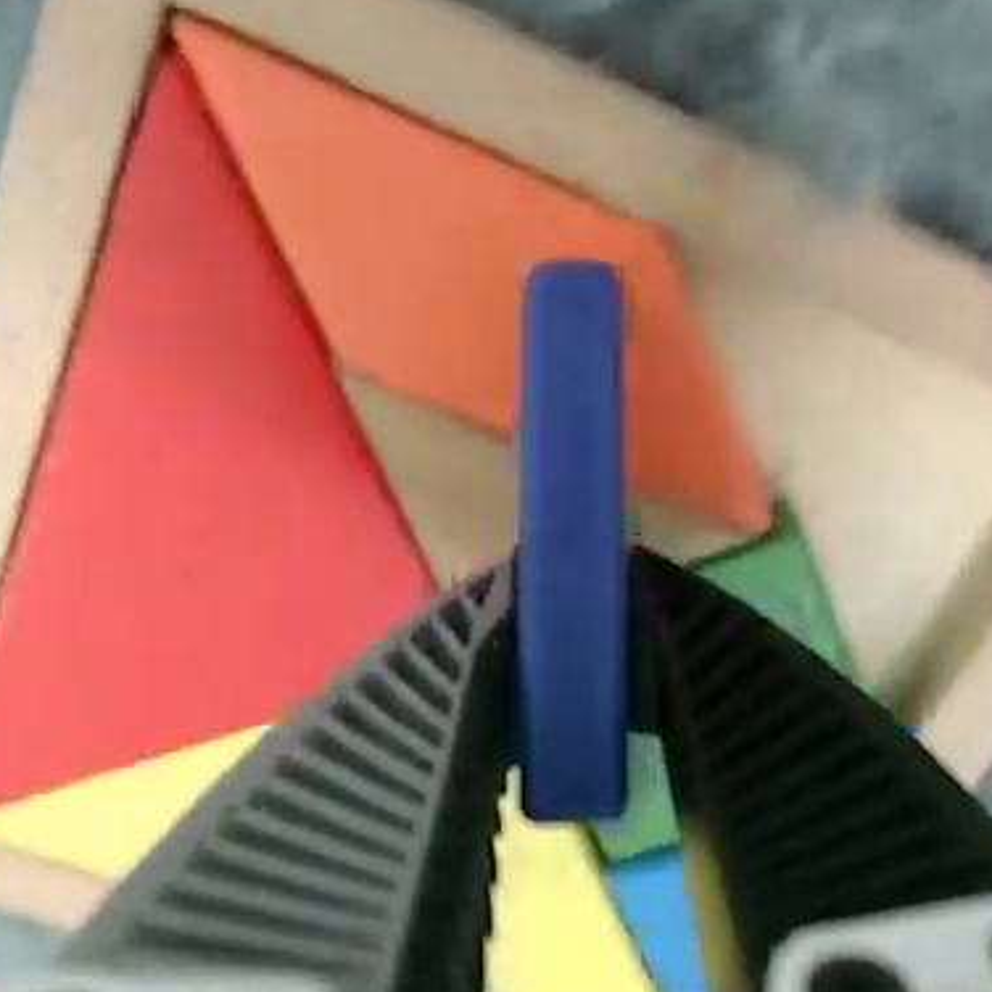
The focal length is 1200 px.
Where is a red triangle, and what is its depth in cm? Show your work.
Position in the image: (217, 550)
Endpoints: (47, 431), (409, 539)
Apparent size = √((409 − 47)² + (539 − 431)²) = 378 px
Real size ≈ 3.5 cm
Distance from the camera = focal length × real size ÷ apparent size = 1200 × 3.5 ÷ 378 = 11.1 cm
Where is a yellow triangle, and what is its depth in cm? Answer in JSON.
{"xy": [563, 959], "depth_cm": 14.4}
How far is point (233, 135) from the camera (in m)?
0.102
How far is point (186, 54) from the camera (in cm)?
10.0
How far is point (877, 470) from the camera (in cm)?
12.0
